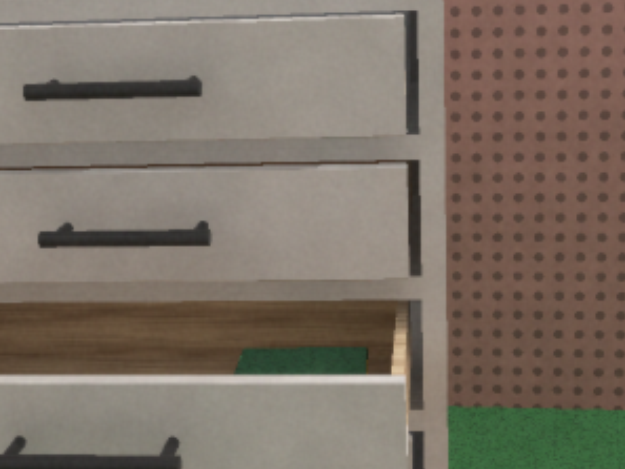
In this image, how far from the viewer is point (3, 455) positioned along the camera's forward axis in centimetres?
72.0

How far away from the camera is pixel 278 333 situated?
3.210 ft

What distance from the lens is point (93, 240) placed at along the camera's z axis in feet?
2.68

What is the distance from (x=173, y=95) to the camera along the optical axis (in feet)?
2.58

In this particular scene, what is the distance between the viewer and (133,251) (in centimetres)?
85.3

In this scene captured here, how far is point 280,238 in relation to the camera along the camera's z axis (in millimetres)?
841
